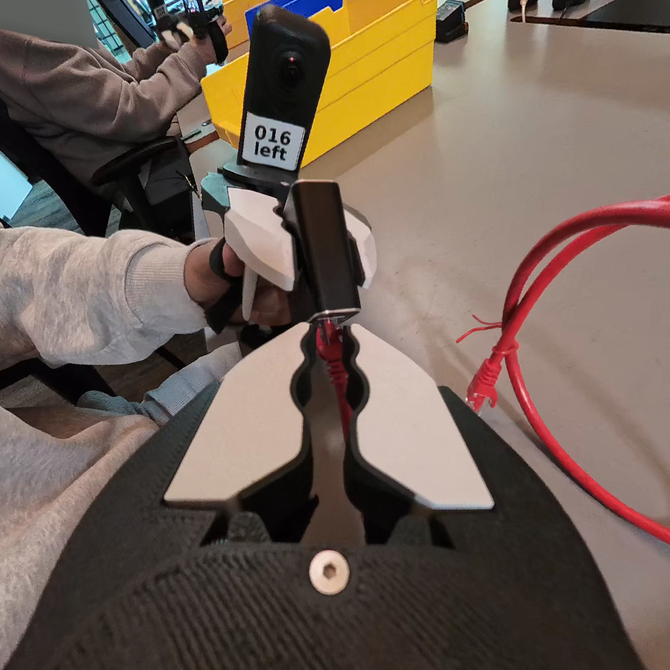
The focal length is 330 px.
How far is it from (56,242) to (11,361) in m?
0.128

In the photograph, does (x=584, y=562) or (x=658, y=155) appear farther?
(x=658, y=155)

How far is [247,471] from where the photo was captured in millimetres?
69

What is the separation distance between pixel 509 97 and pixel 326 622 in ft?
1.777

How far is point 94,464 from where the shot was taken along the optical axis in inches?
10.14

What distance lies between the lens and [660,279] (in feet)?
0.707

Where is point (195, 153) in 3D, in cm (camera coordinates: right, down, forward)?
(-26.6, -34.3, 63.2)

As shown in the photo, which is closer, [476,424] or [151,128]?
[476,424]

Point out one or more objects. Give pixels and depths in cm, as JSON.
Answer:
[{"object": "yellow bin", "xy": [367, 66], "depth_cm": 42.4}, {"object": "red plug boot", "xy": [332, 353], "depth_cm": 14.5}]

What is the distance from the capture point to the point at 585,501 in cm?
15.7

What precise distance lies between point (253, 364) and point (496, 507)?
0.243 ft

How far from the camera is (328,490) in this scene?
0.636ft

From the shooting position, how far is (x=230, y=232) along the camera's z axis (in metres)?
0.153

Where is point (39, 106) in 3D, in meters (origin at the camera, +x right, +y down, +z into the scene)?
(-0.689, -0.529, 0.776)

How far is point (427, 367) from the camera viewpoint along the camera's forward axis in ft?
0.739

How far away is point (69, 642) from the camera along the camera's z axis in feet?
0.142

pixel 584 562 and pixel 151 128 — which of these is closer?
pixel 584 562

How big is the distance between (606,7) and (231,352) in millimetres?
700
